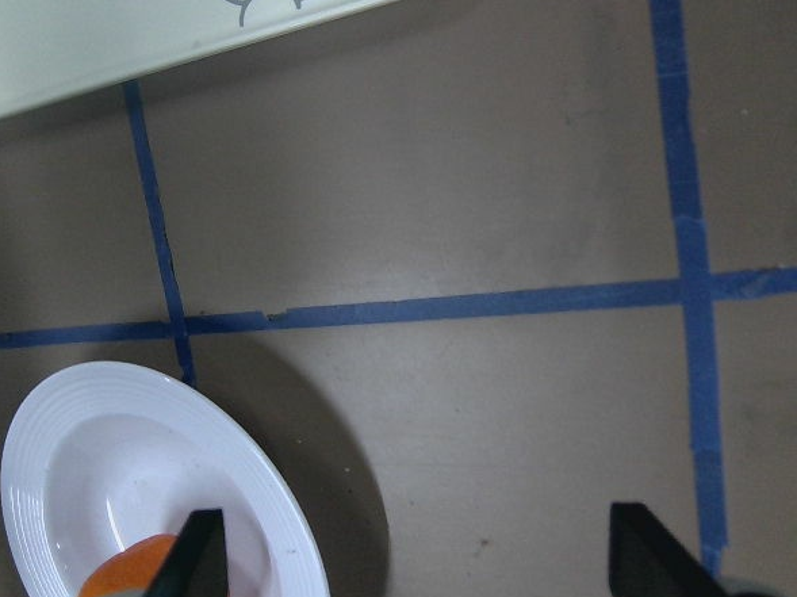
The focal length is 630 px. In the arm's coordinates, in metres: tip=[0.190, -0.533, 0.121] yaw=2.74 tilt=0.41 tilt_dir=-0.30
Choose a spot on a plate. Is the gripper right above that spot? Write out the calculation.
Plate: at (115, 448)
Going straight down, the gripper lands at: (504, 388)
Gap right in the picture ≈ -0.214 m
Gap up in the picture ≈ -0.054 m
Picture right, in the arm's axes = (cos(yaw), sin(yaw)) = (cos(2.74), sin(2.74)) = (-0.920, 0.391)
Picture up, in the arm's axes = (-sin(yaw), cos(yaw)) = (-0.391, -0.920)
Move = gap right · picture right + gap up · picture up = -0.214 · (-0.920, 0.391) + (-0.054) · (-0.391, -0.920) = (0.218, -0.034) m
New position = tip + move = (0.190, -0.533) + (0.218, -0.034) = (0.408, -0.567) m
Distance to move = √(0.218² + (-0.034)²) = 0.221 m
Lined up (within 0.02 m)? 0.221 ≥ 0.02, so no
